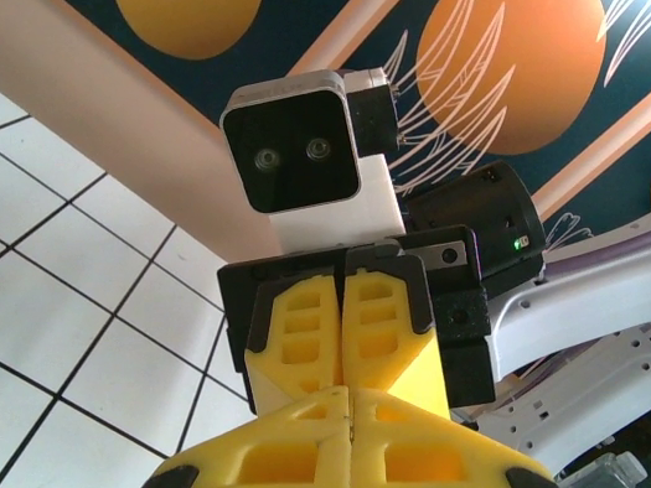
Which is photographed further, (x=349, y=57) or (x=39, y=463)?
(x=349, y=57)

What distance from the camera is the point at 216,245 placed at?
658 millimetres

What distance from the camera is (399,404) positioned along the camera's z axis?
3.25 inches

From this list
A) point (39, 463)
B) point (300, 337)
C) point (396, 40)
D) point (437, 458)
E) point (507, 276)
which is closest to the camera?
point (437, 458)

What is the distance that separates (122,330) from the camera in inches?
17.22

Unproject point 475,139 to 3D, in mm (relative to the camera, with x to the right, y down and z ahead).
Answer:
(196, -137, 631)

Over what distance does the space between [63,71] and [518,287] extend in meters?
0.578

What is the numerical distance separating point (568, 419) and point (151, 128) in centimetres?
55.7

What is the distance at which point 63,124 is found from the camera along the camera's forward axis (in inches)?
23.36

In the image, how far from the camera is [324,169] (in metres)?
0.171

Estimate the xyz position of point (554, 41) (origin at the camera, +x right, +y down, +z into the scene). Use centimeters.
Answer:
(27.6, -24.4, 57.4)

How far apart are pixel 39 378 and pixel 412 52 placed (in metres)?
0.505

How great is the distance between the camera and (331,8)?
1.858 feet

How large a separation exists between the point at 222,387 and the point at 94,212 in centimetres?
22.8

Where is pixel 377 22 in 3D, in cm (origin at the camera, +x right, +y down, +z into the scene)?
(6.2, -26.1, 57.1)

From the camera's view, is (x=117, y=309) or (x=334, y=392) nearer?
(x=334, y=392)

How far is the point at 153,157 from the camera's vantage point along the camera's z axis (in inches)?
24.99

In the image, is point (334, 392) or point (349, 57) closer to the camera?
point (334, 392)

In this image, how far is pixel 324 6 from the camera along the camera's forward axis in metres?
0.567

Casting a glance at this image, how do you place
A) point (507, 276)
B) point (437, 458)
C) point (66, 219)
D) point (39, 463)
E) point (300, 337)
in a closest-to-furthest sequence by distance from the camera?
1. point (437, 458)
2. point (300, 337)
3. point (507, 276)
4. point (39, 463)
5. point (66, 219)

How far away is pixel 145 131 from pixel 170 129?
0.102 feet

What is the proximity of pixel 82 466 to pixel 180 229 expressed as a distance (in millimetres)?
330

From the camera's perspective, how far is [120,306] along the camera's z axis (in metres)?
0.457
